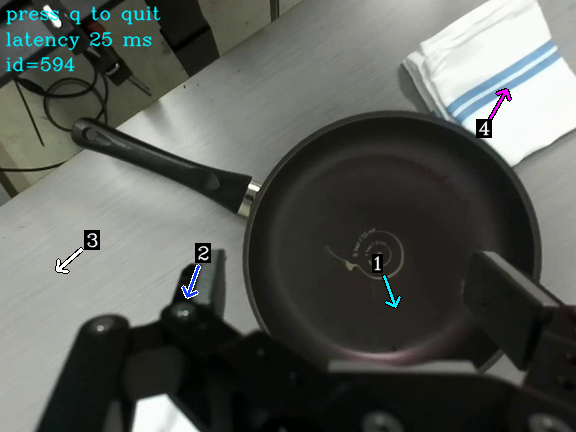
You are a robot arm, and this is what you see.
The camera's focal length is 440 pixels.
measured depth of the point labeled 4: 48 cm
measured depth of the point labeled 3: 51 cm
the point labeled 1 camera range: 50 cm
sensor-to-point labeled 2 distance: 13 cm
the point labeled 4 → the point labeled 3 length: 55 cm
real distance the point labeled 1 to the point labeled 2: 41 cm
